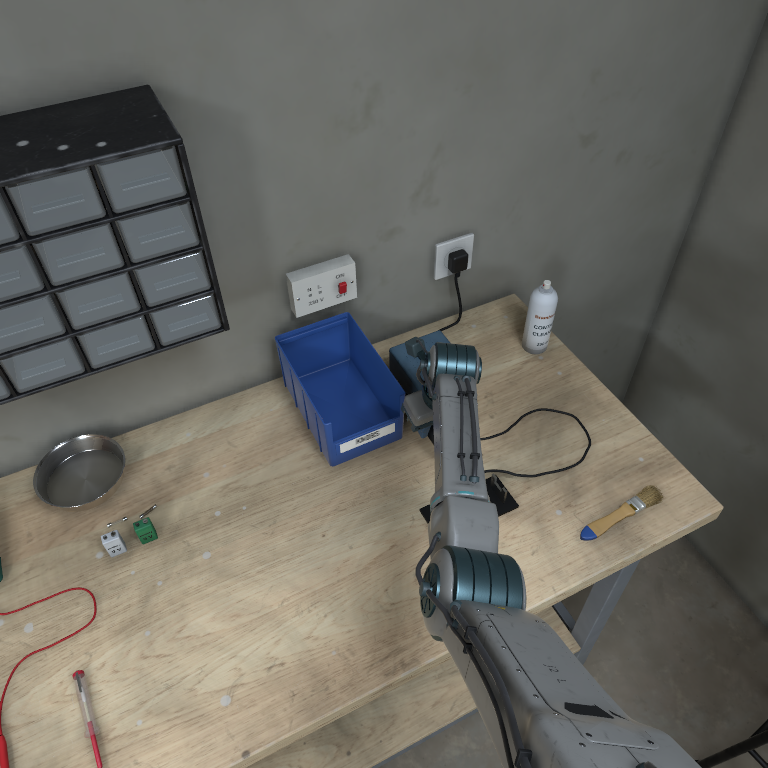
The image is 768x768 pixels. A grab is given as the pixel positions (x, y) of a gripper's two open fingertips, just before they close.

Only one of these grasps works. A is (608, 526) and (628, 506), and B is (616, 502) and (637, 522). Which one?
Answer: B

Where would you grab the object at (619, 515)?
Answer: [[612, 505], [629, 525]]

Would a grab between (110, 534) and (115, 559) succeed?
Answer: Yes

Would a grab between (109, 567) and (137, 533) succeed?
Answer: No

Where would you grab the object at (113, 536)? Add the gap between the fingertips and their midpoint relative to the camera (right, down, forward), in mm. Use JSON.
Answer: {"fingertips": [[99, 562], [127, 528]], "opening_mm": 66, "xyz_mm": [-428, 256, 1079]}

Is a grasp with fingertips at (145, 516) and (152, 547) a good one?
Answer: Yes

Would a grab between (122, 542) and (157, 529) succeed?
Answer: No

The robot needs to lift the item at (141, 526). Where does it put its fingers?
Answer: [[134, 539], [159, 527]]

